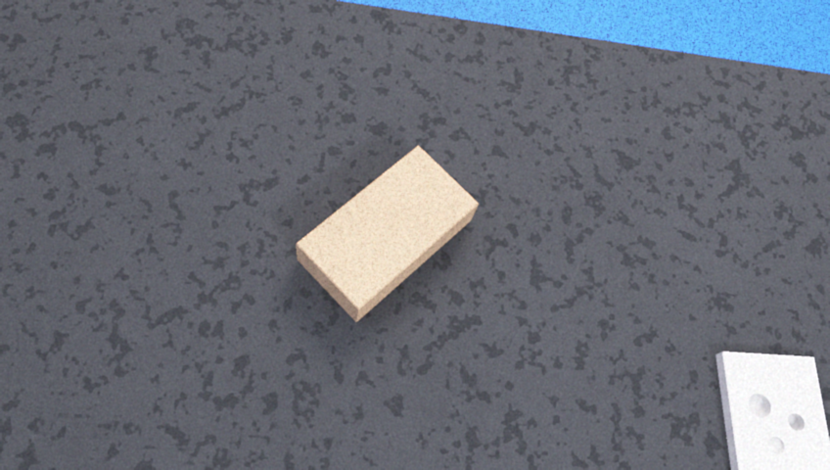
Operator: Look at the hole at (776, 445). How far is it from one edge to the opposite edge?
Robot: 0.011 m
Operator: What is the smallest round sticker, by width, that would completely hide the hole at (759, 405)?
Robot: 0.016 m
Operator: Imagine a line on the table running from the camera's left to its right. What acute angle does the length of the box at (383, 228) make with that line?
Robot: 44 degrees
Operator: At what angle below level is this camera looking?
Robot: 67 degrees
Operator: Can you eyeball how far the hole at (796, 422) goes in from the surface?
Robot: 0.006 m
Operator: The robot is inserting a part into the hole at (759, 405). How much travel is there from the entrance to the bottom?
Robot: 0.006 m
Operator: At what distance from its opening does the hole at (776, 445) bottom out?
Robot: 0.003 m
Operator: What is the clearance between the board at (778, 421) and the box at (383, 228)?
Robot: 0.186 m
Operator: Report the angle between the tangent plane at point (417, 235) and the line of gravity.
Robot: 90 degrees
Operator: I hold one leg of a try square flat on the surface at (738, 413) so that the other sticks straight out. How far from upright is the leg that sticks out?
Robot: 0 degrees
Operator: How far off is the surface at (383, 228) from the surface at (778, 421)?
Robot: 0.280 m
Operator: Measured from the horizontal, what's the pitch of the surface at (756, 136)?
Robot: 0 degrees
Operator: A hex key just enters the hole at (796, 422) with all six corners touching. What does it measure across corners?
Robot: 0.012 m
